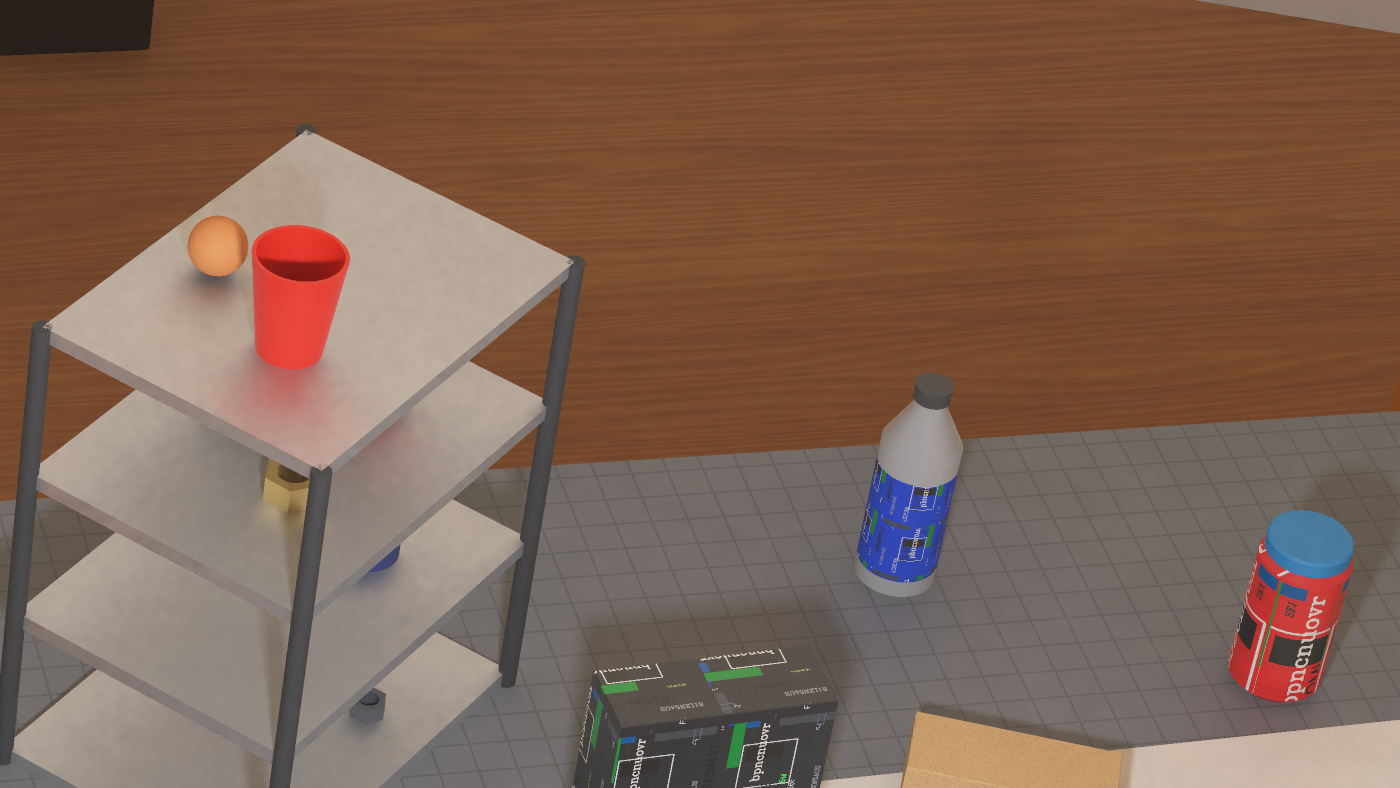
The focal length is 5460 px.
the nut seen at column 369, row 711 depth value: 4.08 metres
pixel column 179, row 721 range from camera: 4.06 metres
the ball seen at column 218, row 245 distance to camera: 3.82 metres
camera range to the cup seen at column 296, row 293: 3.73 metres
